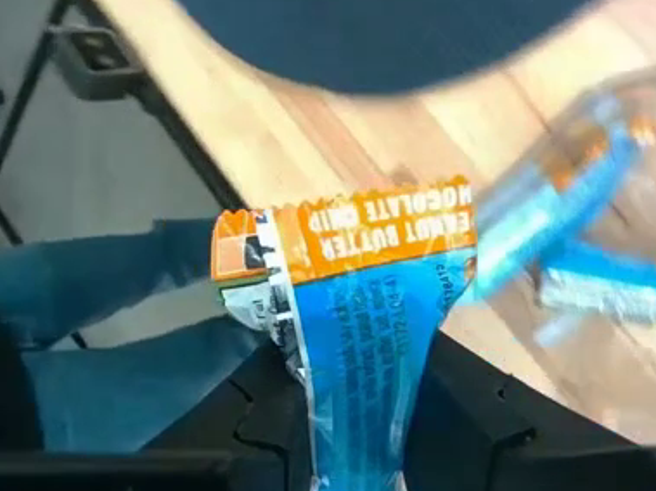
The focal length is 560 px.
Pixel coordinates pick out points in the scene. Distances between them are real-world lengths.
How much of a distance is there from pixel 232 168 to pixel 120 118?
1.411 metres

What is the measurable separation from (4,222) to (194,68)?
212.9 centimetres

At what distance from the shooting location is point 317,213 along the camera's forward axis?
0.081 meters

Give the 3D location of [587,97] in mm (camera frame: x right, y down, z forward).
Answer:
(121, -69, 267)

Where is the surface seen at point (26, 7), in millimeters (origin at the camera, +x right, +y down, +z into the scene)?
(-974, -770, 1769)

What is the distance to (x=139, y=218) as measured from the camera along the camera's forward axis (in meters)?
1.717

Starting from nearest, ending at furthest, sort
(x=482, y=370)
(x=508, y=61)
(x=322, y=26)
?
(x=482, y=370), (x=508, y=61), (x=322, y=26)

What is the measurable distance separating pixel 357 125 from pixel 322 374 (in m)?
0.269

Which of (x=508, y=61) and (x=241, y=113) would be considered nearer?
(x=508, y=61)

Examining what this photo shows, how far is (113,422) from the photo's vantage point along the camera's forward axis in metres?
0.733

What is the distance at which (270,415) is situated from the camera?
0.213ft

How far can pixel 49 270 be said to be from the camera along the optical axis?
813mm

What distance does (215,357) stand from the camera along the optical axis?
3.020ft

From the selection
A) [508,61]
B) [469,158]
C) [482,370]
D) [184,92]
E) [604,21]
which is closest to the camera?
[482,370]

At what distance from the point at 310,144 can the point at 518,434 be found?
306mm

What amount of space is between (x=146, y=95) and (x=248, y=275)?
37.4 cm

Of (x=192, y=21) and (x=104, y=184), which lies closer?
(x=192, y=21)

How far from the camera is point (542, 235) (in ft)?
0.858

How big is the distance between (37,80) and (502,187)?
1937 millimetres

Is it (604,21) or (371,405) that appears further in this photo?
(604,21)

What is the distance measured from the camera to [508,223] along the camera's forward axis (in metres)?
0.271

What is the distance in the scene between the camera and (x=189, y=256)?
106.0 cm

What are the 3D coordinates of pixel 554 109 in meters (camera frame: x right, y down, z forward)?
(0.110, -0.066, 0.275)
